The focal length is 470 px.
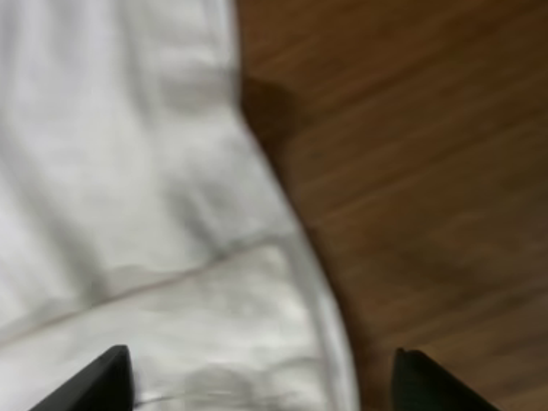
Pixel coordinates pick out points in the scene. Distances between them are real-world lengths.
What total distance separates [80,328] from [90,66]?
0.317 ft

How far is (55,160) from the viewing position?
0.173m

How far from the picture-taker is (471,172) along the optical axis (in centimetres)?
14.2

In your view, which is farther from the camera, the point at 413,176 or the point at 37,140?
the point at 37,140

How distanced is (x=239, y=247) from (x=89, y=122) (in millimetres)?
71

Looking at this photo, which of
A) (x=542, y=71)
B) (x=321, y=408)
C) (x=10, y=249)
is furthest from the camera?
(x=10, y=249)

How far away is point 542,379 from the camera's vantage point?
0.142 meters

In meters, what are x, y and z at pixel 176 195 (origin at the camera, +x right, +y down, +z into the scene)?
(-0.034, -0.004, 0.163)

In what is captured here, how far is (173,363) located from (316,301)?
0.057 meters

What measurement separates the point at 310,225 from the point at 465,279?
51 mm

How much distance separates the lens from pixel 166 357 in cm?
16.9

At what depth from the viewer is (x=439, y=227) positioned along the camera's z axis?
145mm

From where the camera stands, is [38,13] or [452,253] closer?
[452,253]

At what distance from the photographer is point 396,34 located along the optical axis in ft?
0.470

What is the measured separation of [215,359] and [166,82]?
3.84 inches

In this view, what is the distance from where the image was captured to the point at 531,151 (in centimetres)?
13.8

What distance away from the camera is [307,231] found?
0.506ft

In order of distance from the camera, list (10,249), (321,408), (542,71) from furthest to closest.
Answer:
(10,249)
(321,408)
(542,71)

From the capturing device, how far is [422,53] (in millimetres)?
142

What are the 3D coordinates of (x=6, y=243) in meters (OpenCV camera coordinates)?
(-0.103, 0.015, 0.181)

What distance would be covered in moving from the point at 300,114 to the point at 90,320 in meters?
0.108

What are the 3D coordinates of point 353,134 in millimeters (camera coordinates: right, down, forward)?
(25, -22, 149)

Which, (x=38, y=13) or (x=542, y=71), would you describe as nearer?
(x=542, y=71)
